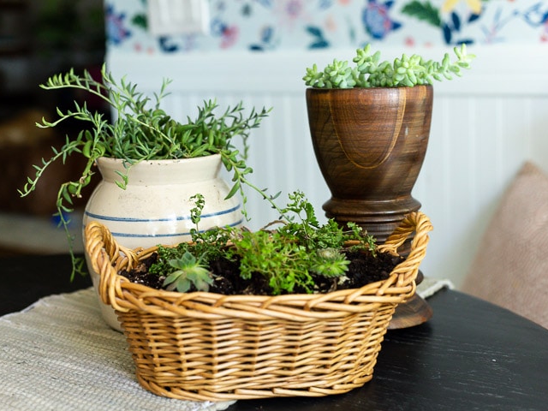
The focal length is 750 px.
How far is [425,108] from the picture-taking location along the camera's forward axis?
34.4 inches

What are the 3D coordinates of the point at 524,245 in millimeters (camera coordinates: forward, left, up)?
(1434, -473, -75)

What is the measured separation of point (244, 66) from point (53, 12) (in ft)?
12.0

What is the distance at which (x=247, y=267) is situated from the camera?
2.34ft

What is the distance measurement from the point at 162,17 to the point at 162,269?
5.04ft

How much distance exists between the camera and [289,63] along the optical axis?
196 cm

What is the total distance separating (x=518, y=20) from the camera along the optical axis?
1650mm

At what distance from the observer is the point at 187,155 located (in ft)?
2.89

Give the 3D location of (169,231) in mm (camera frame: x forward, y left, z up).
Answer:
(871, 121, -30)

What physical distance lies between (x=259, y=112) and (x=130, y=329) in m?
1.36

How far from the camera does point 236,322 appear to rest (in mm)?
665

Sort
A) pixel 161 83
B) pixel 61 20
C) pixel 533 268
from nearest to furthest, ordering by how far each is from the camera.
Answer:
pixel 533 268 < pixel 161 83 < pixel 61 20

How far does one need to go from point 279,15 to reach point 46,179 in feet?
7.17

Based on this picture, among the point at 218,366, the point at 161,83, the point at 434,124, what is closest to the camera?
the point at 218,366

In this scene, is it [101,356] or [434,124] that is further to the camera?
[434,124]

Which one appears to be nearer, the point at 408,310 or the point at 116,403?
the point at 116,403

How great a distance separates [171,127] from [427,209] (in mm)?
1076

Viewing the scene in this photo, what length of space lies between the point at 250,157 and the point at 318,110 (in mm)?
1251

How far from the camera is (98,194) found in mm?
911

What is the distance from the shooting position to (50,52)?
17.7ft

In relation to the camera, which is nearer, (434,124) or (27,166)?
(434,124)

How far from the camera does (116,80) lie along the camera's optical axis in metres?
2.34

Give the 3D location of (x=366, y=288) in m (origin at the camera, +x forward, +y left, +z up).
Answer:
(0.67, -0.08, -0.07)
